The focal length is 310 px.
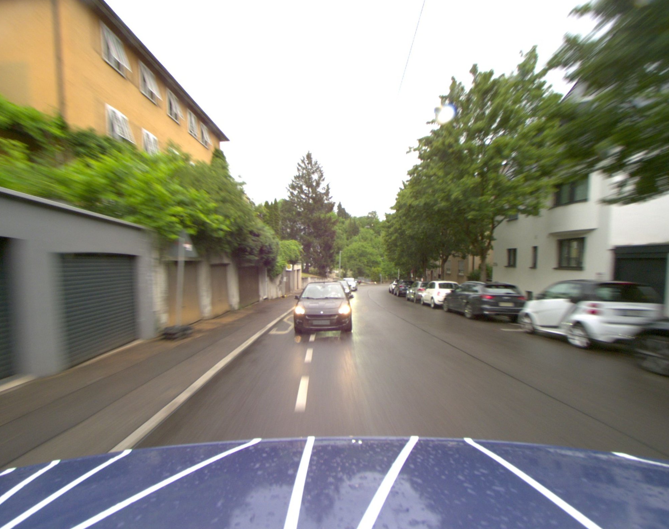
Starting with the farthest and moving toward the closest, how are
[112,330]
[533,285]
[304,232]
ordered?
[304,232] → [533,285] → [112,330]

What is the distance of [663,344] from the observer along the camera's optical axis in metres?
5.35

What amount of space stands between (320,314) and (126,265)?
4.70m

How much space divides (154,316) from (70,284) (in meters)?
2.60

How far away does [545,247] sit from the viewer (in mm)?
17563

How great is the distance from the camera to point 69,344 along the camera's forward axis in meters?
4.85

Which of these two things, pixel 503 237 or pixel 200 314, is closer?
pixel 200 314

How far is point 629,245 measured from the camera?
44.0ft

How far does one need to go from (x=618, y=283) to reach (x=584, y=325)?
883 centimetres

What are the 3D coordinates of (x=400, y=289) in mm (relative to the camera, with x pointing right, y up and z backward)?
(5542, -2230, -27284)

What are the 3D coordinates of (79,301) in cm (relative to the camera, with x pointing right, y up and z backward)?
(-464, -66, -515)

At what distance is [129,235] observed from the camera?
6.45m

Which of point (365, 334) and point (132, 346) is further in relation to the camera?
point (365, 334)

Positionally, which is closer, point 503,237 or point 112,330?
point 112,330

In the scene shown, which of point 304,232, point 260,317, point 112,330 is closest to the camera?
point 112,330

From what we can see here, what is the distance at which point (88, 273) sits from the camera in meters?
5.41

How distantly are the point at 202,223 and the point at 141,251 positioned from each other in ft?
5.68

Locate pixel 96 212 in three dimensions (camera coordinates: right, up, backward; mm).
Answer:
(-5955, 1302, -7243)

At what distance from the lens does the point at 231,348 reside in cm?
715

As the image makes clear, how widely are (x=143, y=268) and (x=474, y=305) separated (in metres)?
10.8

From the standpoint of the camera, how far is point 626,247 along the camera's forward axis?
13.4m

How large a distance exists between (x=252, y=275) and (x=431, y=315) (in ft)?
30.7

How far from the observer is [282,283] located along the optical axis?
24.1 meters
